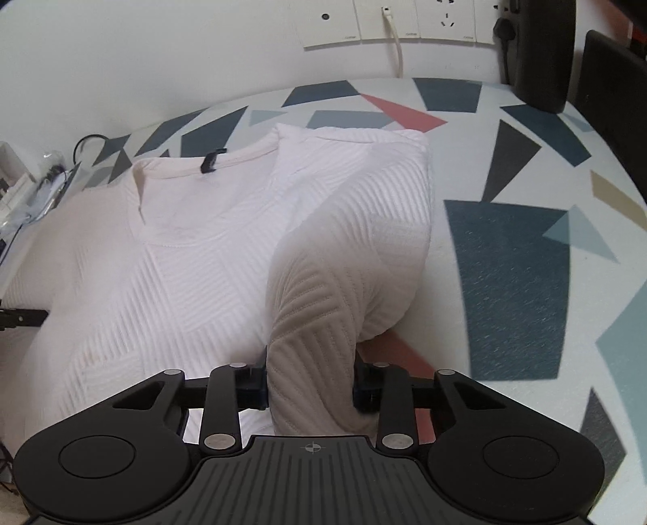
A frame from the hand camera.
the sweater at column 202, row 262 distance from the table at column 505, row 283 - 22.1 cm
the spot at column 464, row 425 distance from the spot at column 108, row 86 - 70.0 cm
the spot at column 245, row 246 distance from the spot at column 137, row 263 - 11.3 cm
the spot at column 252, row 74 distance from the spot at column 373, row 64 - 19.3 cm
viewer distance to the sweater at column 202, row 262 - 22.7 cm
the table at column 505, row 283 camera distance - 17.3 cm
